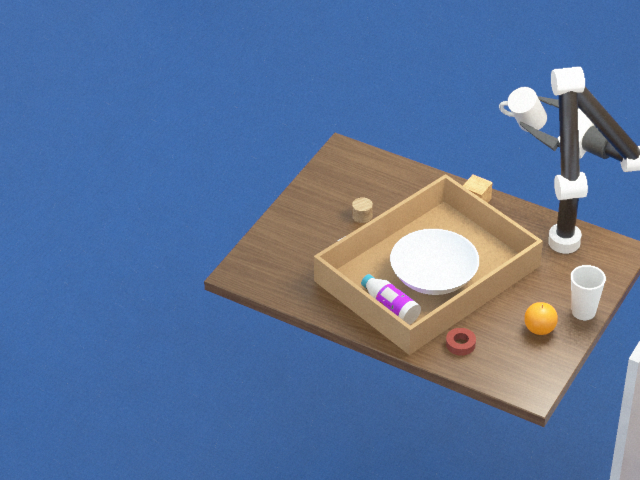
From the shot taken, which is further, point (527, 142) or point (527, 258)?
point (527, 142)

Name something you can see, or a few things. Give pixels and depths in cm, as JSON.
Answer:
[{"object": "bottle", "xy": [392, 298], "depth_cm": 379.5}]

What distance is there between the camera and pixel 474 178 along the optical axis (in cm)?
407.6

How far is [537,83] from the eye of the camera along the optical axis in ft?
18.232

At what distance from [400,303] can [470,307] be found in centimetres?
15.6

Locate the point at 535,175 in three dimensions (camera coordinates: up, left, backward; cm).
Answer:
(18.9, -63.2, -524.0)

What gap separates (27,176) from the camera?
5.256 m

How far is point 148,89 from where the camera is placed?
5552 mm

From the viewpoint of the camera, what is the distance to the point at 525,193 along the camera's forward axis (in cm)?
518.2

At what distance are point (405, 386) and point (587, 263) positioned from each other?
0.851m

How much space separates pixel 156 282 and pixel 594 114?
1548 millimetres

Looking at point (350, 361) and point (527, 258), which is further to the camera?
point (350, 361)

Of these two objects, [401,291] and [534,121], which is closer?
[401,291]

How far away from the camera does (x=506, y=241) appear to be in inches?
156.61

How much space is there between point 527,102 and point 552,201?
107.4 cm

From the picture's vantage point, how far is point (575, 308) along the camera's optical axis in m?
3.801

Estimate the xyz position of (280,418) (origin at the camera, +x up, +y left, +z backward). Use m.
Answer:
(-0.455, 0.101, -4.560)

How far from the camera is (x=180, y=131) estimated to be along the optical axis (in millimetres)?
5402
